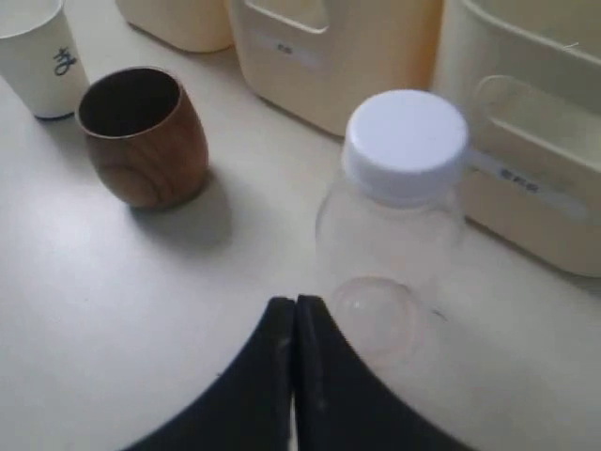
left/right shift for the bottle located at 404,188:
Right 3.4 cm.
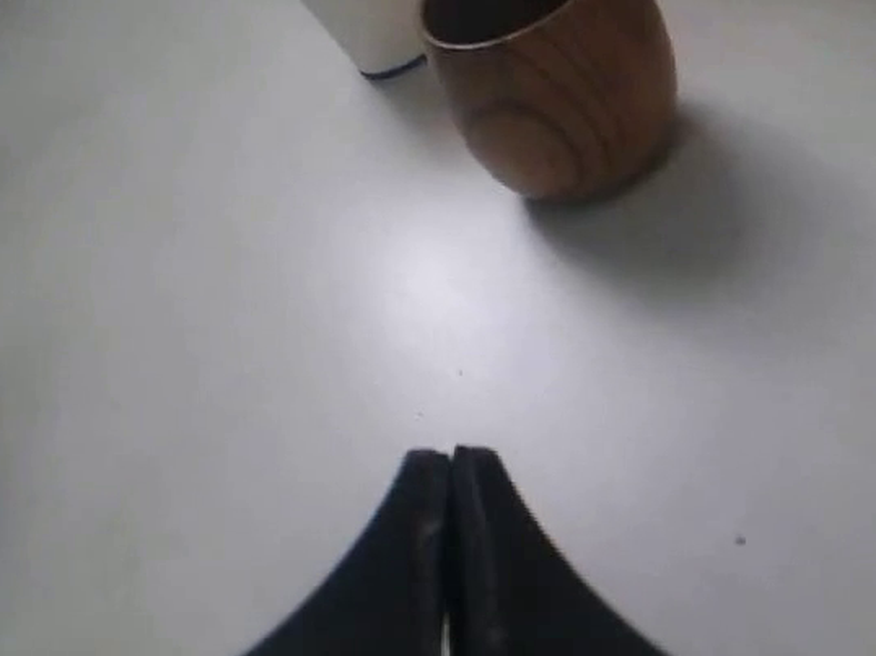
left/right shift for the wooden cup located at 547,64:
Right 2.8 cm.
